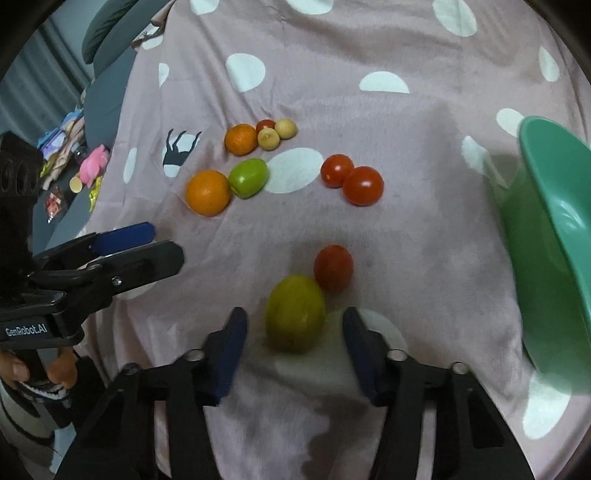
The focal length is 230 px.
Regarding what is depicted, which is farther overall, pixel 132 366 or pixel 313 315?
pixel 313 315

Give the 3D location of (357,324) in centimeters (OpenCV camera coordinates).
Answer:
(2.9, 3.2, 9.7)

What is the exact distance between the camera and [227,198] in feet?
0.684

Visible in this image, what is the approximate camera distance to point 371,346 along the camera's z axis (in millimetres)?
84

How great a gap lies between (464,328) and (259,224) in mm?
171

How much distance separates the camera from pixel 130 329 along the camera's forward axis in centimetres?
14.4

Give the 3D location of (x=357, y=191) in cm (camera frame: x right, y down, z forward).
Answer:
(4.6, -4.5, 15.8)

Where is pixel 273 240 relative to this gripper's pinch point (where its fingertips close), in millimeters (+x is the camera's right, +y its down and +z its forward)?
(-17, -46, 51)

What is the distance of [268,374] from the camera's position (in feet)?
0.326

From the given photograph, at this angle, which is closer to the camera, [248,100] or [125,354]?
[125,354]

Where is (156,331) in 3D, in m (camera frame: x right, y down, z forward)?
(-0.100, 0.056, 0.135)

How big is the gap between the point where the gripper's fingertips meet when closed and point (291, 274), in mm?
37

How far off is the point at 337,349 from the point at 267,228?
0.382 feet

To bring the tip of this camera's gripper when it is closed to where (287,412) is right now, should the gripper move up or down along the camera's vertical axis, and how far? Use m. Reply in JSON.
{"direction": "down", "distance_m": 0.048}

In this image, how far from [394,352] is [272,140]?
0.240 meters

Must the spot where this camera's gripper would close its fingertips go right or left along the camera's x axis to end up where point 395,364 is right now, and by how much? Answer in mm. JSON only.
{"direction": "right", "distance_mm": 36}

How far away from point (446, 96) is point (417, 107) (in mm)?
93

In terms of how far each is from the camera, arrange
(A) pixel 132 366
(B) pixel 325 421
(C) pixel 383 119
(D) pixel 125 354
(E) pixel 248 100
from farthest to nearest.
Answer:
(E) pixel 248 100 → (C) pixel 383 119 → (D) pixel 125 354 → (B) pixel 325 421 → (A) pixel 132 366

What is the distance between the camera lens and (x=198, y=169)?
0.230m

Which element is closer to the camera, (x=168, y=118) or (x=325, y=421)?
(x=325, y=421)

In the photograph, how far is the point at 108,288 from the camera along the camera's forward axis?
7.5 cm

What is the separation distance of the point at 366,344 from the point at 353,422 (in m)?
0.052

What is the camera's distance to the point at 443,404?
0.054 m

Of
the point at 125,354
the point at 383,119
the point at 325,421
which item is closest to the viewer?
the point at 325,421

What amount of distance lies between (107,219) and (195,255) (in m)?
0.285

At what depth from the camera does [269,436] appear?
0.319 ft

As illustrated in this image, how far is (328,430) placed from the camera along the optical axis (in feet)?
0.306
